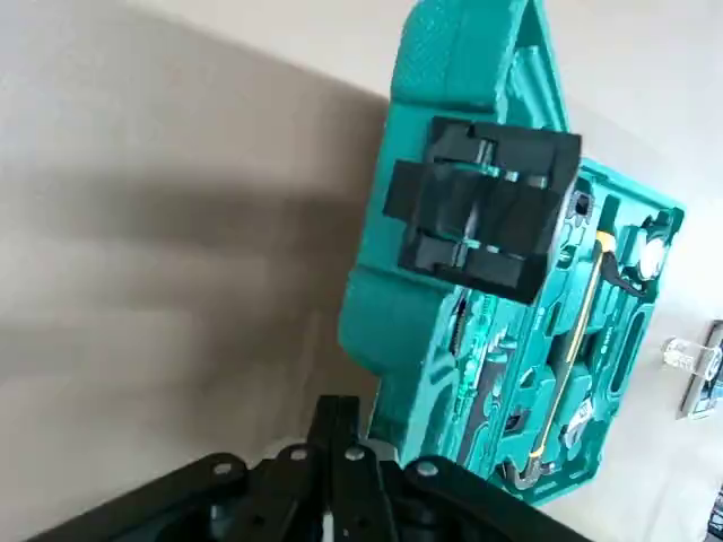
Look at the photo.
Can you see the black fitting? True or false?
true
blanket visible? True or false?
false
